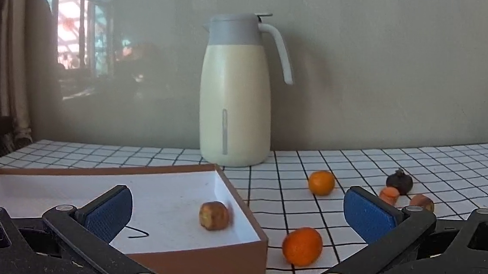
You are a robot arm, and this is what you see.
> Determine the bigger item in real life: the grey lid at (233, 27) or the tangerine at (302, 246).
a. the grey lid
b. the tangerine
a
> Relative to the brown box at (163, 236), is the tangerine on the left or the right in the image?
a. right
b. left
a
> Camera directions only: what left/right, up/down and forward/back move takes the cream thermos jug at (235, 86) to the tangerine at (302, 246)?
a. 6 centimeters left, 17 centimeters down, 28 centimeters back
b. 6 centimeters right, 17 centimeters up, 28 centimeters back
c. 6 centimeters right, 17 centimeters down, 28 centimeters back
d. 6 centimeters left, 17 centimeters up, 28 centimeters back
c
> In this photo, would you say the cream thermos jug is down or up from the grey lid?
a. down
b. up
a
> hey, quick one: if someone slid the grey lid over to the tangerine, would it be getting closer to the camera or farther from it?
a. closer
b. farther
a
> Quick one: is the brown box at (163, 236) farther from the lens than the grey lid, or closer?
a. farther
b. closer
b
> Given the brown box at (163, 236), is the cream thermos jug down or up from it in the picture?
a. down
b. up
b
